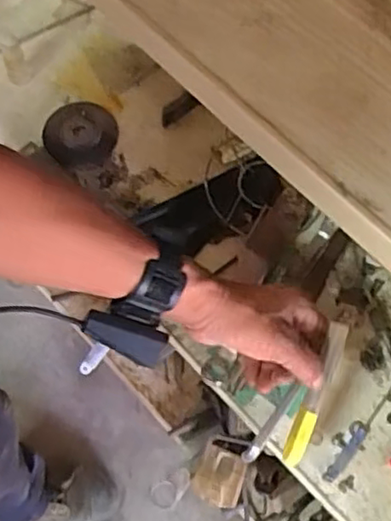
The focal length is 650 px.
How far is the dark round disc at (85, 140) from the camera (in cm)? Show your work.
Opposite edges: (41, 135), (119, 135)
True size across the line of sight ~ 9.4 cm
Apparent size = 119 - 41 = 78 px
Depth = focal length * true size / apparent size = 650 * 9.4 / 78 = 78.3 cm
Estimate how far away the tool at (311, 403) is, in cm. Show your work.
Opposite edges: (342, 323), (288, 465)
True size across the line of sight ~ 13.5 cm
Apparent size = sqrt((342 - 288)**2 + (465 - 323)**2) = 152 px
Depth = focal length * true size / apparent size = 650 * 13.5 / 152 = 57.7 cm
